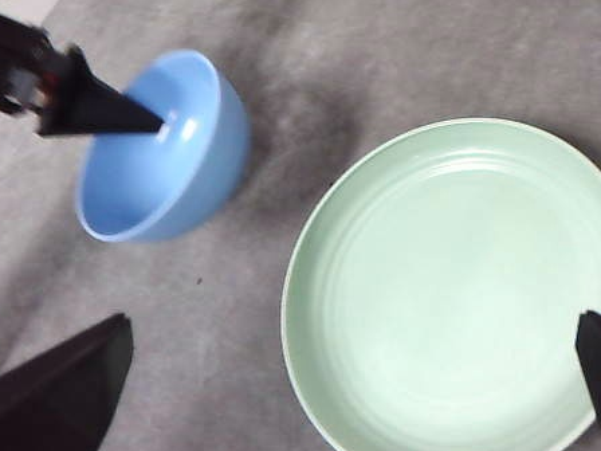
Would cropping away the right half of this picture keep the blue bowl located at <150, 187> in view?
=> yes
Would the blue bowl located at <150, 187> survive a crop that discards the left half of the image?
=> no
